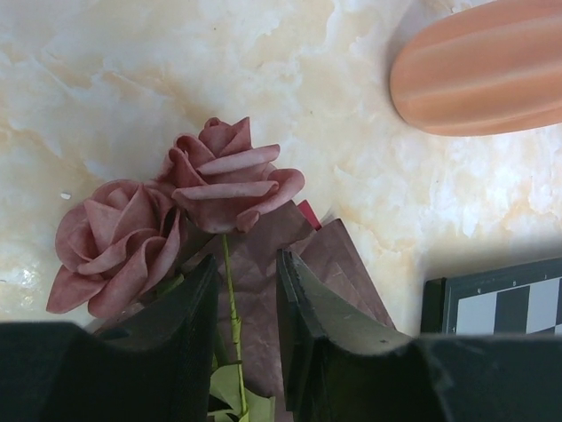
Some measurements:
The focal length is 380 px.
### How much distance lies between point (367,89) and point (209,93), point to point? Report lengths in centimeters.
8.7

### I need to know: is point (413,140) nearer the camera than point (550,186) is? True or false?
True.

### Check if point (526,315) is closer to camera than point (213,181). True or false?
False.

### Please determine how far apart point (550,186) and point (413,140) are. Report lengths in centimeters.
14.9

### From the camera's point of view, is point (209,93) more than 10cm away? True or false?
True.

### Depth estimate for point (298,103), please. Report lengths in centimeters.
18.5

### If I drew a straight line from point (213,181) to point (298,103), how long would it be? Report lengths in centimeters.
7.8

